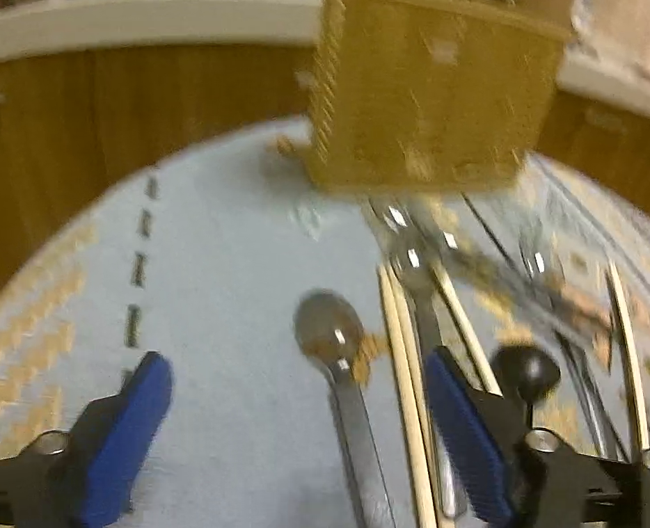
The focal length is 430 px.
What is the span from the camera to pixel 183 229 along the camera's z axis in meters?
0.256

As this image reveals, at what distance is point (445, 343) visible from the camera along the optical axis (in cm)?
21.4

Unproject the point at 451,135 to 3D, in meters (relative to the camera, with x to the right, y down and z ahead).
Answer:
(0.091, -0.091, 0.288)

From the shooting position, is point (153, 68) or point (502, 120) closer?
point (502, 120)

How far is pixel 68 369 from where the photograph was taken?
0.171 meters

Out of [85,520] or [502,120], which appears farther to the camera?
[502,120]

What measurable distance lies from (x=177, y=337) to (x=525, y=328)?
0.626 feet

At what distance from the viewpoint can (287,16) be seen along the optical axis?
38.5cm

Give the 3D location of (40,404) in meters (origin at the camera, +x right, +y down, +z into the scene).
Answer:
(-0.127, 0.065, 0.154)

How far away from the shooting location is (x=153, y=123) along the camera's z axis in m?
0.435

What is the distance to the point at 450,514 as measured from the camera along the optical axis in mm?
147

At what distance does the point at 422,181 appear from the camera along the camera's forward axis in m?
0.309

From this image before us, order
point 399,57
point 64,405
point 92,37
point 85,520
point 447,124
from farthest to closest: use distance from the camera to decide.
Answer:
1. point 92,37
2. point 447,124
3. point 399,57
4. point 64,405
5. point 85,520

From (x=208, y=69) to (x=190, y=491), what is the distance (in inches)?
15.90

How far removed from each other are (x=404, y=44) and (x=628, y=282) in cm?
24.4

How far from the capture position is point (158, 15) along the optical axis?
34.6 centimetres

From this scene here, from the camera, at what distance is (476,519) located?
14.6 cm

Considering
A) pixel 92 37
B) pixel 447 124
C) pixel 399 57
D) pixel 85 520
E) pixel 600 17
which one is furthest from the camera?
pixel 600 17

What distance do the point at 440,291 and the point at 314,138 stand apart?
0.467 feet

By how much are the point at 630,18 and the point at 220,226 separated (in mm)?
1447

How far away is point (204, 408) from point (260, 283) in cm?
8.0

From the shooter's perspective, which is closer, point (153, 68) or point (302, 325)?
point (302, 325)

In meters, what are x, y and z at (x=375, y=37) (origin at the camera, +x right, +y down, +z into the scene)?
(0.032, -0.134, 0.229)
